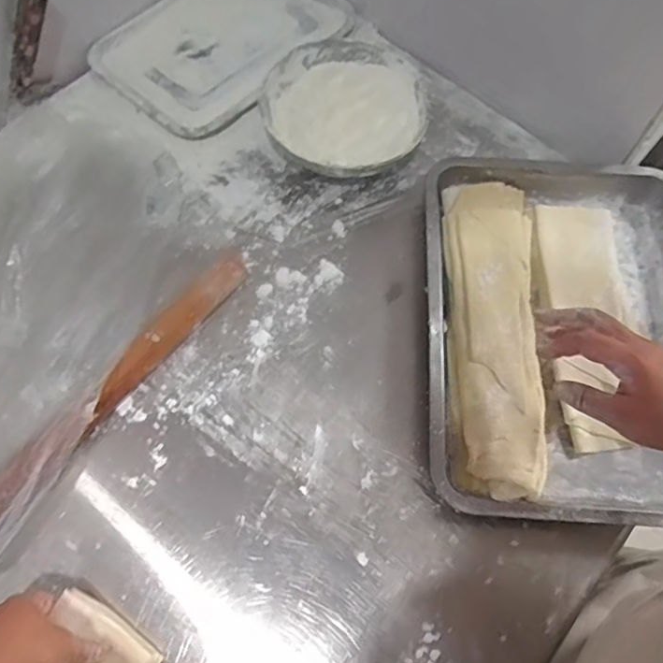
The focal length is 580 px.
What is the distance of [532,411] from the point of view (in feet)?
1.82

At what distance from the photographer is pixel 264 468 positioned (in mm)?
546

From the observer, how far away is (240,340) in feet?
1.98

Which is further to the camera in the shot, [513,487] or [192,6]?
[192,6]

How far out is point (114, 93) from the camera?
28.54 inches

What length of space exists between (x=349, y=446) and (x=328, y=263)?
205 millimetres

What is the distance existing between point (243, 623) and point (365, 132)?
1.772ft

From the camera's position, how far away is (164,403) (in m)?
0.57

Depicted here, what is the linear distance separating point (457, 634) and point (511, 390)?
22.3 centimetres

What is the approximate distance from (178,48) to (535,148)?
48.4 cm

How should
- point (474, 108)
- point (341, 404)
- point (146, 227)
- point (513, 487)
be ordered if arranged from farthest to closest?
point (474, 108) → point (146, 227) → point (341, 404) → point (513, 487)

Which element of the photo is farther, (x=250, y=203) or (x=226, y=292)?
(x=250, y=203)

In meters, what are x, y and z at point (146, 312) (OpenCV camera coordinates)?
(-0.191, -0.019, 0.603)

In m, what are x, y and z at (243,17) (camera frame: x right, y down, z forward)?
(-0.122, -0.435, 0.811)

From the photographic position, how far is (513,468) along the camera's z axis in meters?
0.54

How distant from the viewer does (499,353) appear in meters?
0.57

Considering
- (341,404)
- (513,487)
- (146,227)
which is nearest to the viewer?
(513,487)

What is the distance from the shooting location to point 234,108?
2.288 feet

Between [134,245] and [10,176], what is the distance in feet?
0.63

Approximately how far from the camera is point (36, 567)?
0.51 metres

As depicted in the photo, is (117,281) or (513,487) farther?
(117,281)

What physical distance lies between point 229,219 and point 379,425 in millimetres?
292

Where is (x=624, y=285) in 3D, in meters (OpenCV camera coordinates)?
(0.322, -0.050, 0.636)
